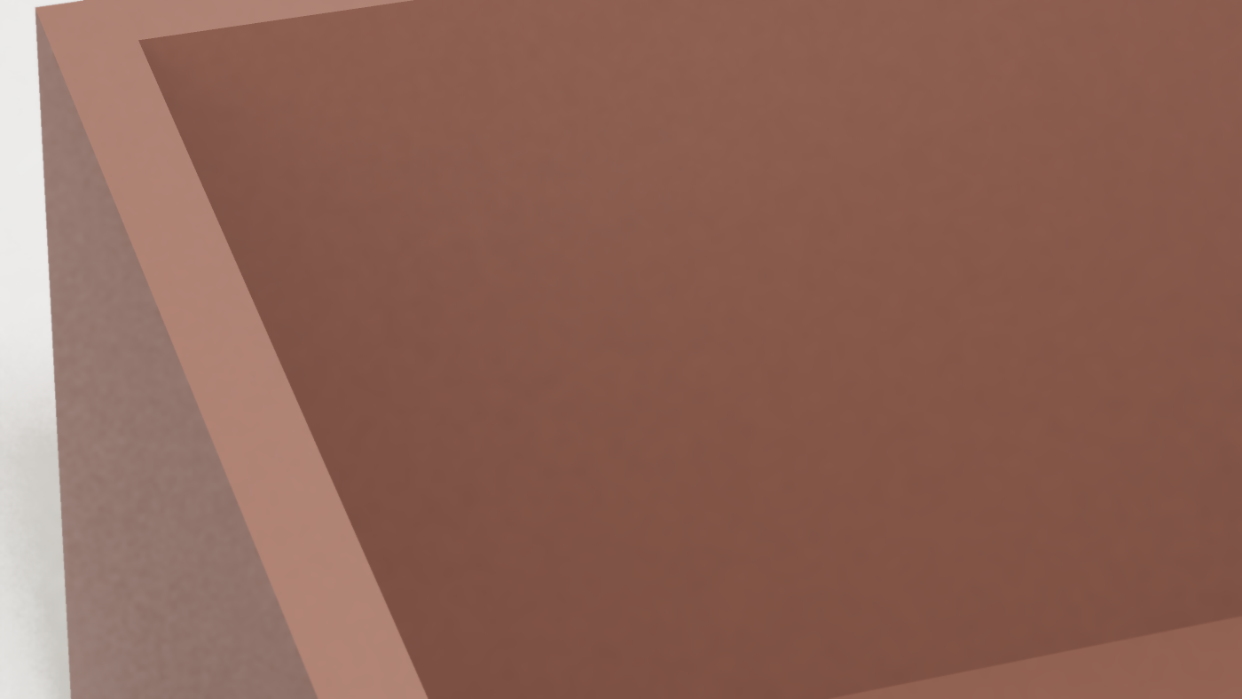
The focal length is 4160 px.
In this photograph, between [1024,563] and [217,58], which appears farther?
[1024,563]

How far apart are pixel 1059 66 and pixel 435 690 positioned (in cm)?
11.0

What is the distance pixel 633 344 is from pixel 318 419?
1.53 inches

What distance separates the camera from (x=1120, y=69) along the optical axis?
492mm

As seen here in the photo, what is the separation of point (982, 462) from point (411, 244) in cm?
9.0

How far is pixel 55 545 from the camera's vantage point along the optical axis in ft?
1.85

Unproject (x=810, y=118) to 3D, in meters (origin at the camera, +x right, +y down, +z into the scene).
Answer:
(0.022, -0.027, 0.481)

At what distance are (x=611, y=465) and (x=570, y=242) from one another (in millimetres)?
35

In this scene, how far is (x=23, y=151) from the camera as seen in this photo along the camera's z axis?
63.6 centimetres

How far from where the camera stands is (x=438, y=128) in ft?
1.52

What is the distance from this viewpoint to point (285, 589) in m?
0.38

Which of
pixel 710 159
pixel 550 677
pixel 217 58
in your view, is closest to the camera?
pixel 217 58

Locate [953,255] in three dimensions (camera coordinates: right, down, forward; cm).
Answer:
(4.0, -1.1, 50.1)

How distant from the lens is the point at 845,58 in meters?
0.48

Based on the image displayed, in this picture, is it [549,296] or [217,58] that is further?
[549,296]

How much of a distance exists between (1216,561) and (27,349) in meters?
0.17

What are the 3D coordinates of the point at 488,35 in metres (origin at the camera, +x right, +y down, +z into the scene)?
(-0.015, -0.035, 0.459)

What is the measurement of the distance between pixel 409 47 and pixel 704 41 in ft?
0.12

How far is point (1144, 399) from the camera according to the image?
1.727 ft

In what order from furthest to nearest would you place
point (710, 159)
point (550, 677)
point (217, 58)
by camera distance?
point (550, 677) → point (710, 159) → point (217, 58)

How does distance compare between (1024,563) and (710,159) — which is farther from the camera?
(1024,563)

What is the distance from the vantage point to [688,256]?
48.8 centimetres

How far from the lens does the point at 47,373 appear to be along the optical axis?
1.944ft
